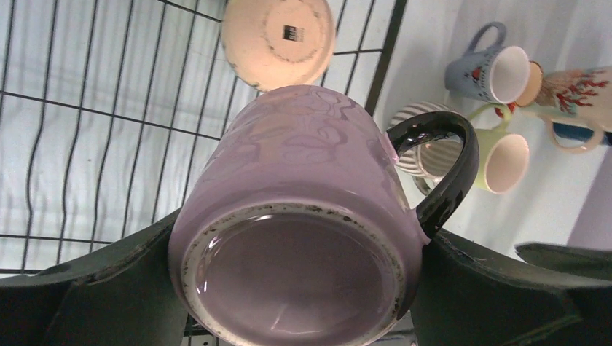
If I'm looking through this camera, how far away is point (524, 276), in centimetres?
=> 6.5
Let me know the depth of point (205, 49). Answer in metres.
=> 0.331
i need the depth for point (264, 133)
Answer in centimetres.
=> 9.6
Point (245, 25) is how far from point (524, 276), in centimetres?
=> 24.7
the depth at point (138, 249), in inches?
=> 3.4
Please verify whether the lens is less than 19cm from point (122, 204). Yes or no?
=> No
